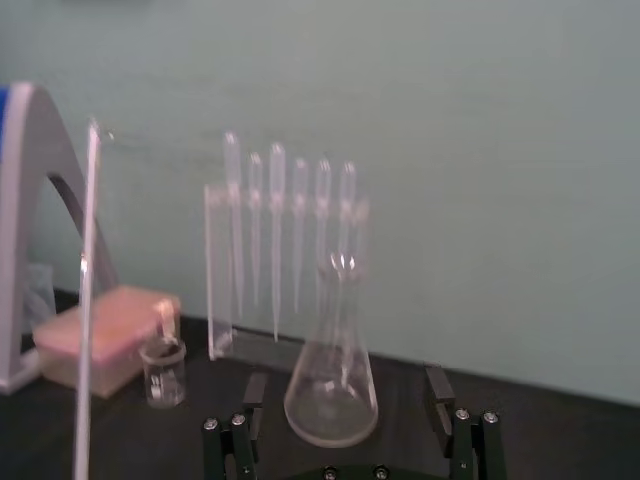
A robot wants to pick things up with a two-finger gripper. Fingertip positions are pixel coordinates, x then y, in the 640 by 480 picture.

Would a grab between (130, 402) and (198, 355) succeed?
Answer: Yes

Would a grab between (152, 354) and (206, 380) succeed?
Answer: Yes

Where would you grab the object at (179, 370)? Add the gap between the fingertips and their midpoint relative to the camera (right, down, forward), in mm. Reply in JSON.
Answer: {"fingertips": [[131, 382], [197, 369]], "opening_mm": 59, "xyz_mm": [-151, 124, 375]}

